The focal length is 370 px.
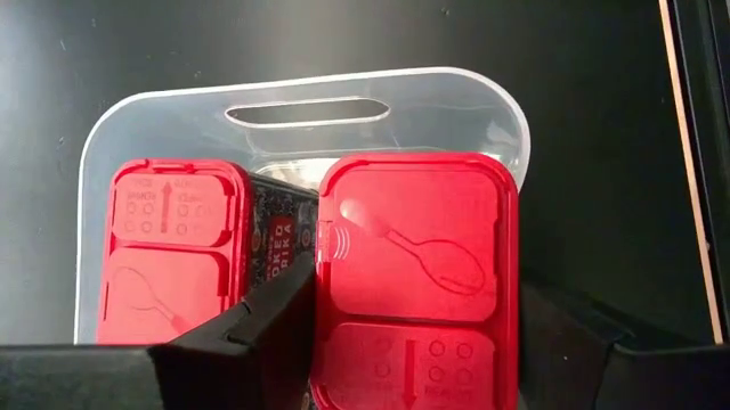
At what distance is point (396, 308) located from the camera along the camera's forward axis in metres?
0.086

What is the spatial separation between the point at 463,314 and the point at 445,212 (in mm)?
24

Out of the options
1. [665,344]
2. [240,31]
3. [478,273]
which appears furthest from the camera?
[240,31]

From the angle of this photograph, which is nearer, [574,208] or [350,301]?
[350,301]

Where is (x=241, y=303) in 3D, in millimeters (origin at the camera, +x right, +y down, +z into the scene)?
(-25, 19, 72)

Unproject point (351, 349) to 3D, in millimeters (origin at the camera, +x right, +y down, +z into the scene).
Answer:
(-4, 33, 87)

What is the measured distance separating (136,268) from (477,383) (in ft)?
0.333

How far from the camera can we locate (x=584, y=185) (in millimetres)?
176

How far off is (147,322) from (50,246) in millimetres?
170

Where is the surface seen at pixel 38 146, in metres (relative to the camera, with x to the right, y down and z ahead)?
(-0.205, -0.039, 0.227)

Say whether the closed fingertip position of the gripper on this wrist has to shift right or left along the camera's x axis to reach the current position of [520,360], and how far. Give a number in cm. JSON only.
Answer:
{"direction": "right", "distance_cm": 2.5}

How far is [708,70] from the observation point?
169 millimetres

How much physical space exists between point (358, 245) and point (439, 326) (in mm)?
26

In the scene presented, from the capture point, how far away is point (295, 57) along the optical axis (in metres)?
0.203

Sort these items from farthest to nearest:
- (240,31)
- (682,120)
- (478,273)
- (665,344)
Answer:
(240,31)
(682,120)
(478,273)
(665,344)

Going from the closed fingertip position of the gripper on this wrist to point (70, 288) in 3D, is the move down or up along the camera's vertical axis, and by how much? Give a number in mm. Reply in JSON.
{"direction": "down", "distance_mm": 29}

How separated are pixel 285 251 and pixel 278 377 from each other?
0.068 meters

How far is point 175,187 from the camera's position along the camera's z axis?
0.368ft

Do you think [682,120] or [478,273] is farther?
[682,120]

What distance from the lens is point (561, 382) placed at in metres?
0.070

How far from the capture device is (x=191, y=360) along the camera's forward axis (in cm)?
4.0

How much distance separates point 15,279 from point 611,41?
36.0 cm

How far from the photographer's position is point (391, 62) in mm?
194

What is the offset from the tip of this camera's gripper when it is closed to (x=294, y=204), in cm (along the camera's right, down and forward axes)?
(-3.8, -2.1, 3.1)

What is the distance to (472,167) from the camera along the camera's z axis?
0.087 meters

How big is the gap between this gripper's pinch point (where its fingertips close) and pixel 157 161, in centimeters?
8.4

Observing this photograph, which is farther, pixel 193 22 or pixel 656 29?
pixel 193 22
